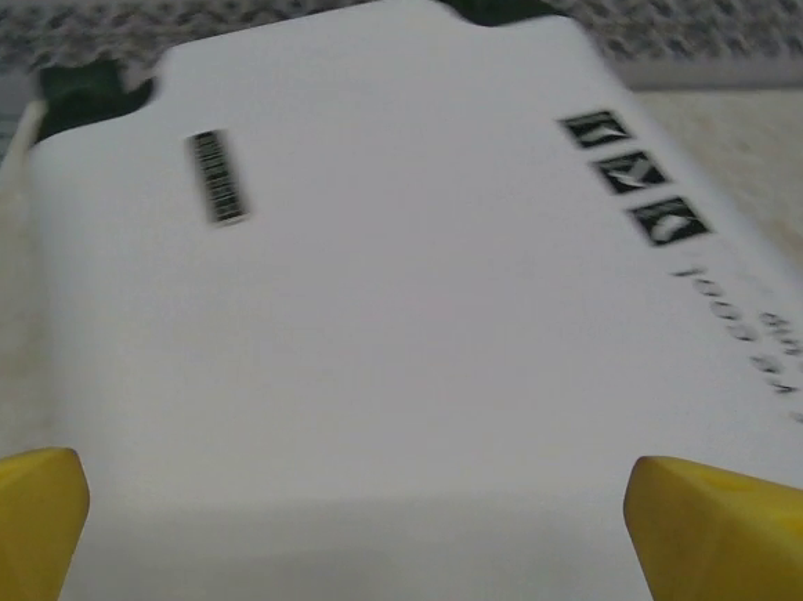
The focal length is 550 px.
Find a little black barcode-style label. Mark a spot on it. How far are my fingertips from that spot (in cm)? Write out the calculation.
Where the fingertips would meet: at (356, 480), depth: about 9.4 cm
Little black barcode-style label: at (219, 177), depth: about 23.6 cm
Ahead = object depth - fingertip depth = 23.6 - 9.4 = 14.2 cm
Right of the fingertips: about -5.8 cm
Down from the fingertips: about -8.0 cm
Distance = sqrt(ahead^2 + right^2 + down^2) = sqrt(14.2^2 + (-5.8)^2 + (-8.0)^2) = 17.3 cm
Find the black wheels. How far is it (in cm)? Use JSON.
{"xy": [84, 84], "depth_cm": 29.1}
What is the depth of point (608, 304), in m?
0.200
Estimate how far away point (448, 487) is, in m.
0.168
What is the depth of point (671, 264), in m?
0.209
